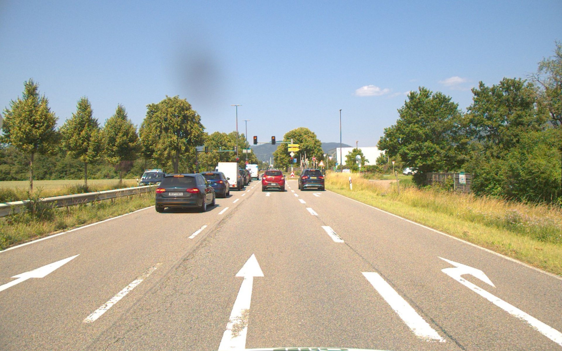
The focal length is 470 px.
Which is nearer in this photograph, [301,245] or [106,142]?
[301,245]

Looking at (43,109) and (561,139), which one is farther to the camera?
(43,109)

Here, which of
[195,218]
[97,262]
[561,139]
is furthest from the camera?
[561,139]

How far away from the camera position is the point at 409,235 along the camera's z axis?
11.4m

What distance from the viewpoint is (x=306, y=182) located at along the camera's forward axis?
3548 centimetres

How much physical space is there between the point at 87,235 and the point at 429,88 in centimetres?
3937

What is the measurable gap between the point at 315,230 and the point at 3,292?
766 centimetres

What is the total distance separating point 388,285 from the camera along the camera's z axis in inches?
254

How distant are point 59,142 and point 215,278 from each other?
40.7 meters

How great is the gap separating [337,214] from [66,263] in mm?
10358

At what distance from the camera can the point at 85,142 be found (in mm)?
52607

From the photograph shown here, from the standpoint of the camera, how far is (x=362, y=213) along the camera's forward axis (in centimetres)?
1724

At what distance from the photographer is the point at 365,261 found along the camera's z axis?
801 cm

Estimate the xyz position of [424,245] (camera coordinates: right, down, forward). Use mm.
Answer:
(2898, 1453, 9862)

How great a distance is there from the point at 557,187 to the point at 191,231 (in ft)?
64.6

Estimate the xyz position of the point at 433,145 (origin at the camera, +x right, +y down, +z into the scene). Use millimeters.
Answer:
(13454, -2378, 43027)

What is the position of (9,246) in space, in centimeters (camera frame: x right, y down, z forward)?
(-556, 142, 950)

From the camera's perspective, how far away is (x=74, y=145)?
170 feet

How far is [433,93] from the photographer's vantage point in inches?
1751

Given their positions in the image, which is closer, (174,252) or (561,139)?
(174,252)

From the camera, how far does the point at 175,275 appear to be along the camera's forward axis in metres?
7.06

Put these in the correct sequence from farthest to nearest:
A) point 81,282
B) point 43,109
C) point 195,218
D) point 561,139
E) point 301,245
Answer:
point 43,109 → point 561,139 → point 195,218 → point 301,245 → point 81,282

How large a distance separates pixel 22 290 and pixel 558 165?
24.1 metres
